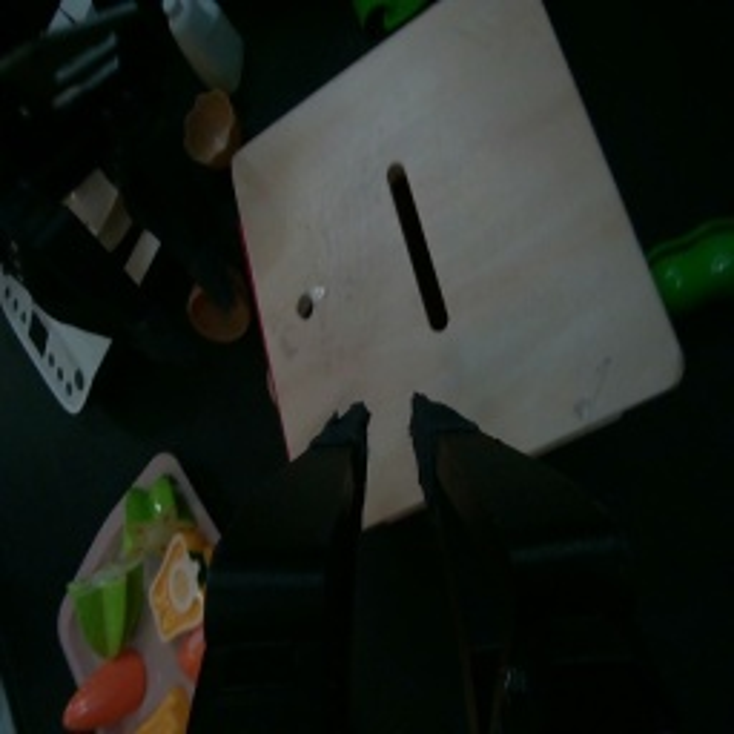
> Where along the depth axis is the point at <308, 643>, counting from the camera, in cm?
~7.0 centimetres
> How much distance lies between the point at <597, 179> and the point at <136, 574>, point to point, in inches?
~13.3 inches
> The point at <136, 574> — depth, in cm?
~32.1 centimetres
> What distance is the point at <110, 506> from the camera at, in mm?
~350 millimetres
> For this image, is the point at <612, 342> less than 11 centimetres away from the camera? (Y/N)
N
